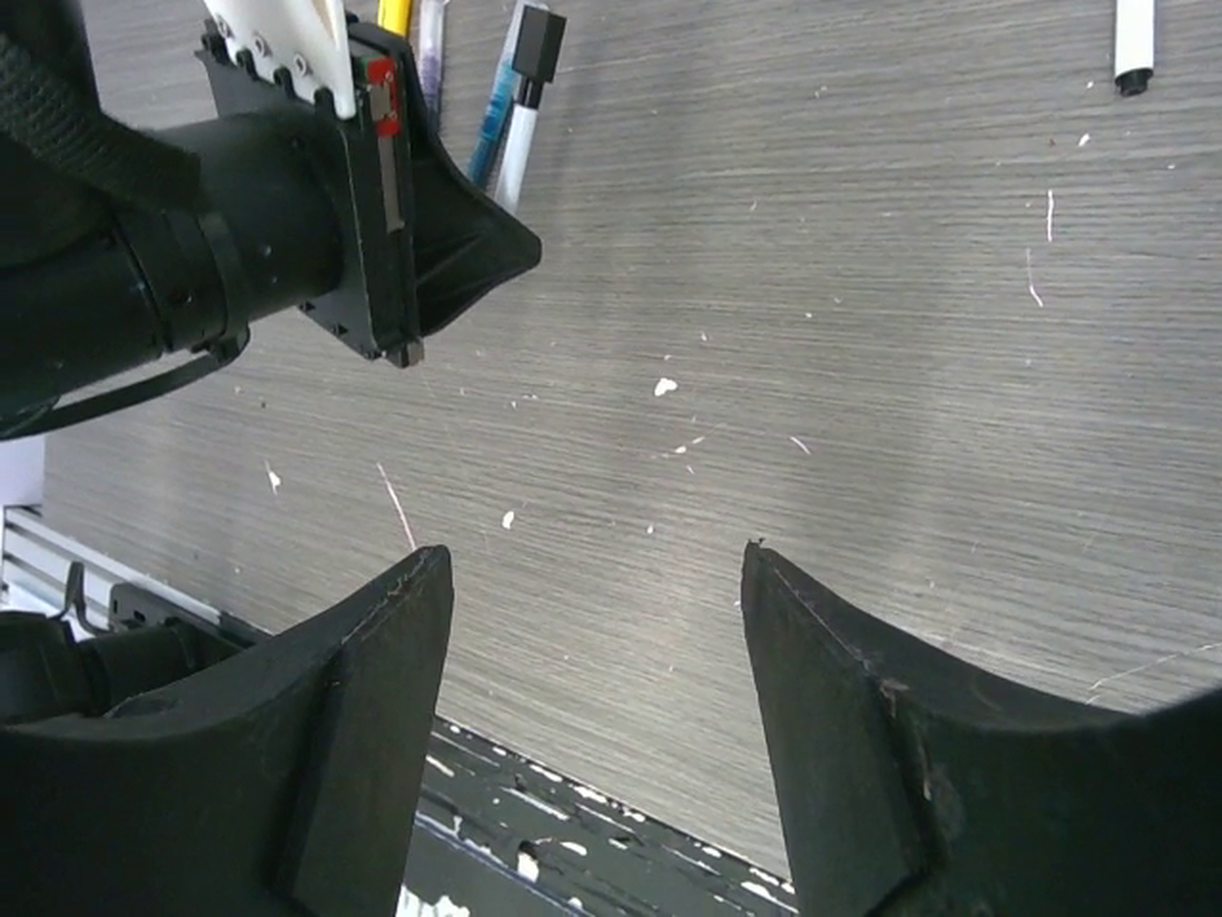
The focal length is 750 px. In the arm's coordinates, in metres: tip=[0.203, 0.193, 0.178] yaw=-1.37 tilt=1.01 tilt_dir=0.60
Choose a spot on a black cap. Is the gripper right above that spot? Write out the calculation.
Black cap: at (537, 56)
Spot straight below the gripper: (824, 518)
Offset right in the image ≈ -0.113 m
Offset up in the image ≈ 0.202 m
Image right, in the arm's axes = (cos(yaw), sin(yaw)) = (cos(-1.37), sin(-1.37)) = (0.199, -0.980)
Image up, in the arm's axes = (-sin(yaw), cos(yaw)) = (0.980, 0.199)
Move = offset right × image right + offset up × image up = -0.113 × (0.199, -0.980) + 0.202 × (0.980, 0.199) = (0.175, 0.151) m
Target = tip + move = (0.203, 0.193) + (0.175, 0.151) = (0.378, 0.344) m
Length of the move = √(0.175² + 0.151²) = 0.231 m
Lined up (within 0.02 m)? 0.231 ≥ 0.02, so no
